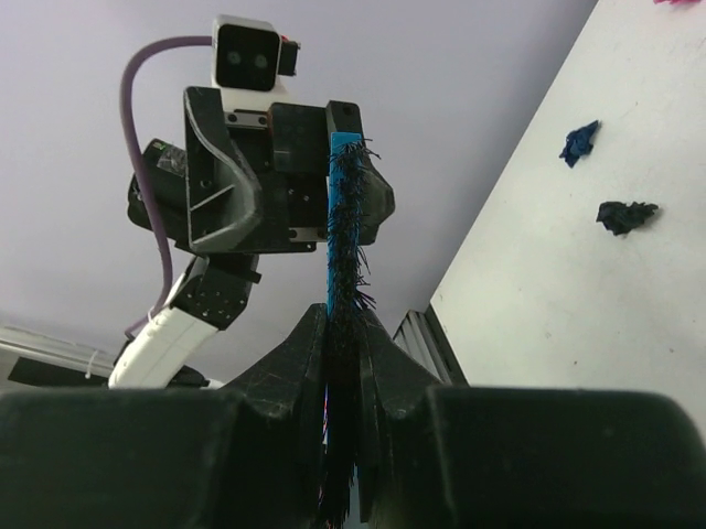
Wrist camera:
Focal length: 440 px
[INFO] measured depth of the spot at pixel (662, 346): 35.6 centimetres
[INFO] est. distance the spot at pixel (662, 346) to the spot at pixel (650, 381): 3.1 centimetres
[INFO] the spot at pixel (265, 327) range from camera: 84.8 centimetres
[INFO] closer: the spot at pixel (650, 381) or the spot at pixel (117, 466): The spot at pixel (117, 466)
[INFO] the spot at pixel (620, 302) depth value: 40.7 centimetres
